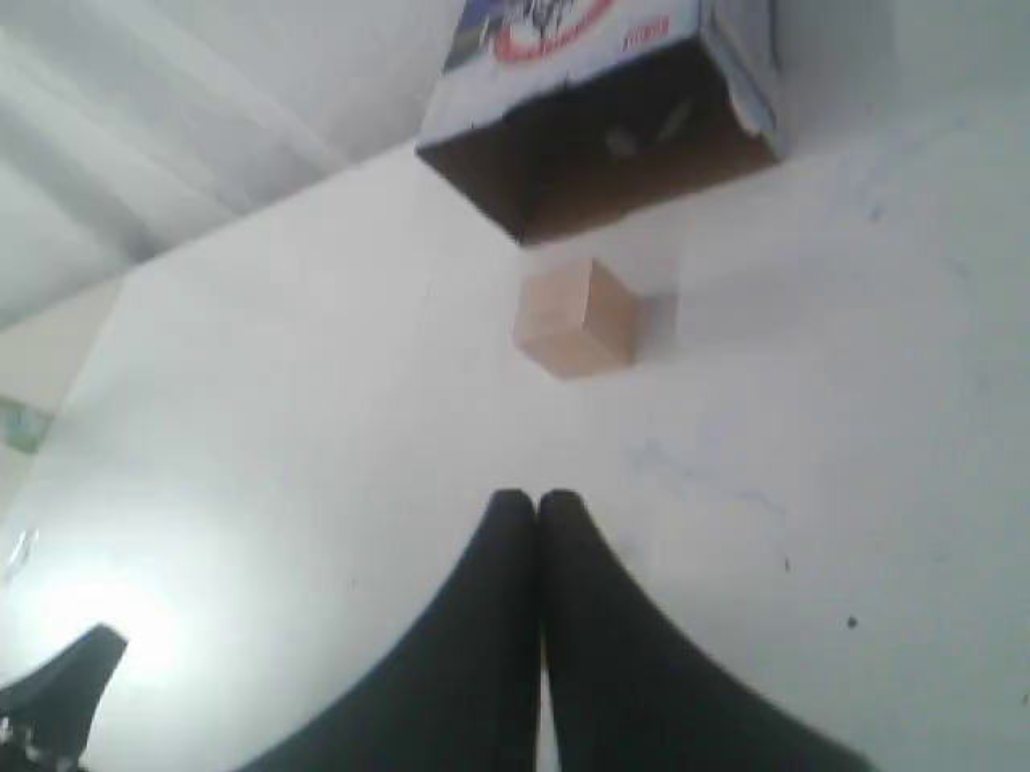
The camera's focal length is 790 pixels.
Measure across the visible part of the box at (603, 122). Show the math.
Real size ~ 26.4 cm
Edges: (424, 122), (779, 122)
Size in the image = 779 - 424 = 355 px
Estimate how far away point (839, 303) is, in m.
0.484
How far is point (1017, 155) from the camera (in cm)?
47.6
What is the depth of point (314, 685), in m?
0.548
